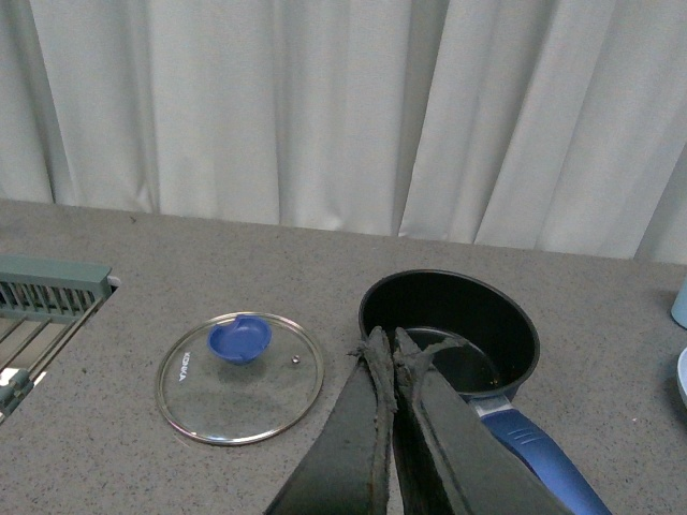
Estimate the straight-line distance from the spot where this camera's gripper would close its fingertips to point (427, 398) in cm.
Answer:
2.7

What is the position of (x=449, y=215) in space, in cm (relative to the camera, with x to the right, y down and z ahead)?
(16.9, -7.8, 68.3)

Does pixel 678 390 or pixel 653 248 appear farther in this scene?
pixel 653 248

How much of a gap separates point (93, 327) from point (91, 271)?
0.114 meters

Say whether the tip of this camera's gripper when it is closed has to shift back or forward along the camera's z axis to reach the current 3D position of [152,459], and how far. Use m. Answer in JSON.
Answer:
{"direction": "forward", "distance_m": 0.264}

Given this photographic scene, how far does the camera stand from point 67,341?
0.512 m

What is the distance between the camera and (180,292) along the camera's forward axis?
55.7 cm

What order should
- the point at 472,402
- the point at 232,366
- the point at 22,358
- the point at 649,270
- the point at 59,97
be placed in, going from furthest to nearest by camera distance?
the point at 649,270 > the point at 59,97 > the point at 22,358 > the point at 232,366 > the point at 472,402

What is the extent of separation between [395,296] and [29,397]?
0.381m

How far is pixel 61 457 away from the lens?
36.4cm

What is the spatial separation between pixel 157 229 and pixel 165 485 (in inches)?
17.32

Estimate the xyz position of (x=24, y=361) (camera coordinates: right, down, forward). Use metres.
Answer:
(-0.389, 0.118, 0.517)

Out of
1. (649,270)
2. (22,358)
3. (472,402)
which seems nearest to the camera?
(472,402)

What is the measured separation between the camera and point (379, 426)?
0.226 ft

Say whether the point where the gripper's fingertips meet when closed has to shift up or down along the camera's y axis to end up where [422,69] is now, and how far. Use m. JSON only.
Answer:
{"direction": "up", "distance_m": 0.282}

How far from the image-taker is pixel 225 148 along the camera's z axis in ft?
2.121

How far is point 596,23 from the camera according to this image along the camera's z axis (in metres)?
0.512

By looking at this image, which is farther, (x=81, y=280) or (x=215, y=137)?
(x=215, y=137)

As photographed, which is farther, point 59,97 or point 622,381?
point 59,97

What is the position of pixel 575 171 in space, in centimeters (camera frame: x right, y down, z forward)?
(34.7, -13.8, 63.4)

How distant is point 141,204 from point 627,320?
2.501ft

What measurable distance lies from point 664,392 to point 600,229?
0.289 metres

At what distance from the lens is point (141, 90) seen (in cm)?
62.2

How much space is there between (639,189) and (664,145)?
0.069 metres

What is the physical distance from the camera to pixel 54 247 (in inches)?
24.73

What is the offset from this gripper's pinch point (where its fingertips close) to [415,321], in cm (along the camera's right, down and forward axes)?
(7.6, 5.0, 40.7)

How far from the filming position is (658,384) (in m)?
0.478
